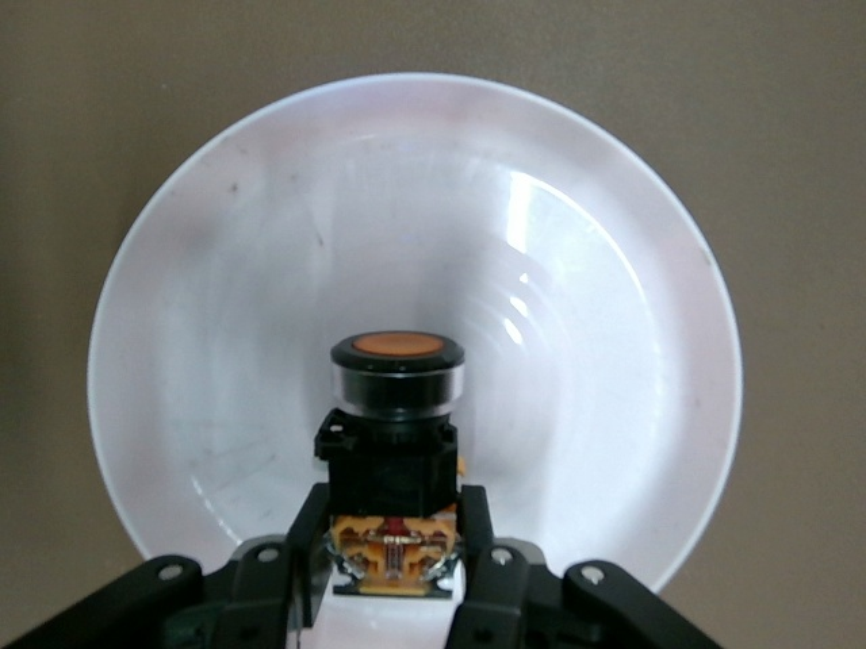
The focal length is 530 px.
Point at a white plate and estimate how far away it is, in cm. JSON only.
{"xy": [462, 208], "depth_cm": 14.8}
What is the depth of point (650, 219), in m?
0.142
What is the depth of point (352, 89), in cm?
13.1
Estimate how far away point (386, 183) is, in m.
0.146
